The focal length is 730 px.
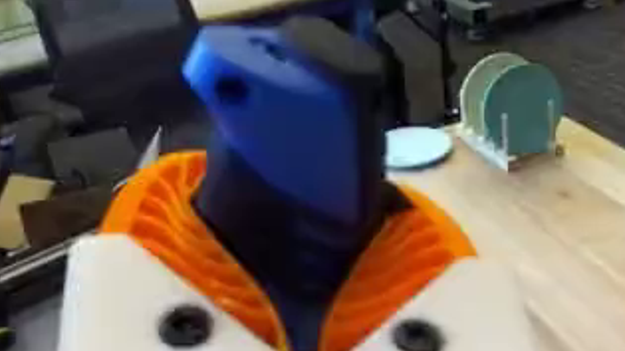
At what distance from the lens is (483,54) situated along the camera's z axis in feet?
12.88

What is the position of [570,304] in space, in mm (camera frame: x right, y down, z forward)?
(238, 119, 687)

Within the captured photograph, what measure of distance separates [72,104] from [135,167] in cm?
85.3

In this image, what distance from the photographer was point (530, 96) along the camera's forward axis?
0.91 meters

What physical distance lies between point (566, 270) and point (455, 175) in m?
0.23

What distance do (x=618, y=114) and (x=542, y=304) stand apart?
8.919 ft

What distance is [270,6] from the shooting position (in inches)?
92.03

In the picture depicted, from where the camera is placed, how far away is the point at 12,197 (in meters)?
1.27

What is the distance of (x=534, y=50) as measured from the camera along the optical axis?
3933mm

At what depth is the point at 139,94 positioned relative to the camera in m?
2.09

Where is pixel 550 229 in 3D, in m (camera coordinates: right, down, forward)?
(0.257, 0.057, 0.798)

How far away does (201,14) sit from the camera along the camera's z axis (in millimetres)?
2301

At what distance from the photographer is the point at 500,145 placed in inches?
36.51

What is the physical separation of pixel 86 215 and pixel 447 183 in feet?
1.71

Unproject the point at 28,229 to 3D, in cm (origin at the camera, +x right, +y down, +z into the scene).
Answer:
(-42.2, 7.9, 107.5)

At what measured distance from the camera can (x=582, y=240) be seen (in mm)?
771

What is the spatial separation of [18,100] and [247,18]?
0.75 metres
